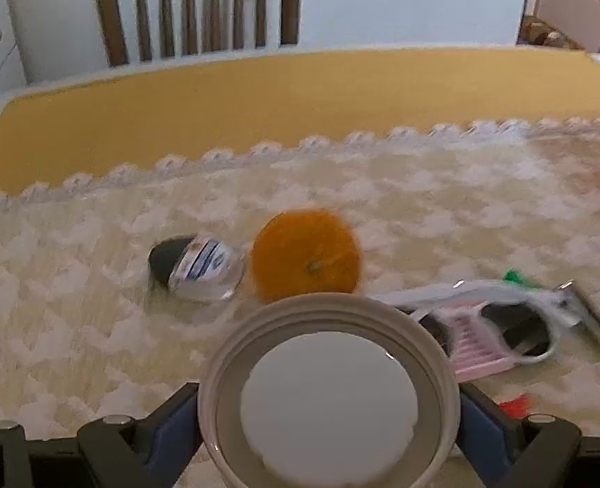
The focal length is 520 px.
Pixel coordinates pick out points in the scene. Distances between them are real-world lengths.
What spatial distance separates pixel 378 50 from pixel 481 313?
1.168ft

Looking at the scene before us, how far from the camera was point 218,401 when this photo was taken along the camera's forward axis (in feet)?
0.43

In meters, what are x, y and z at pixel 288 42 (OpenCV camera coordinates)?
(-0.026, -0.403, 0.982)

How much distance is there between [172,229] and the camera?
1.018 ft

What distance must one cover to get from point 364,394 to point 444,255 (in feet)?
0.59

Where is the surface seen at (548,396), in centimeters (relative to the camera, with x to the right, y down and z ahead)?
(11.9, 7.3, 22.1)

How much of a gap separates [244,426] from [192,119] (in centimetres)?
32.4

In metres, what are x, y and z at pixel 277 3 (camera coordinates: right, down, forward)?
(-0.050, -0.492, 0.982)

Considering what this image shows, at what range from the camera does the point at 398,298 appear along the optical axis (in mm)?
225

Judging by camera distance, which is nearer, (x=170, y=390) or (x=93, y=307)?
(x=170, y=390)

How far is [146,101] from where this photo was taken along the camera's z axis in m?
0.43

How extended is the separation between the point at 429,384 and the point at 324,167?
24.3 centimetres

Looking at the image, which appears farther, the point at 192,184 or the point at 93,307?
the point at 192,184

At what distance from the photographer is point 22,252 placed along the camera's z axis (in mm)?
298

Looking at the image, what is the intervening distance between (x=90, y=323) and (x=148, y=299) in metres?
0.04

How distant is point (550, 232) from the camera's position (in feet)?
1.01

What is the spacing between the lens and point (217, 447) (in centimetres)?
12.2

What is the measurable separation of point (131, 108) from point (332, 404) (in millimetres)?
371

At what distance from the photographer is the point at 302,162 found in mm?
358

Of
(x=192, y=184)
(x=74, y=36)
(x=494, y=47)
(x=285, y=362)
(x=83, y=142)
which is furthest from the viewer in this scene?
(x=74, y=36)

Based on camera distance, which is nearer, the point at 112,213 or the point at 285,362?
the point at 285,362

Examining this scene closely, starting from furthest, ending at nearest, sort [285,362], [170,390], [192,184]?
[192,184] → [170,390] → [285,362]

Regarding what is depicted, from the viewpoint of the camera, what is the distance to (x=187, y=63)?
0.49 metres
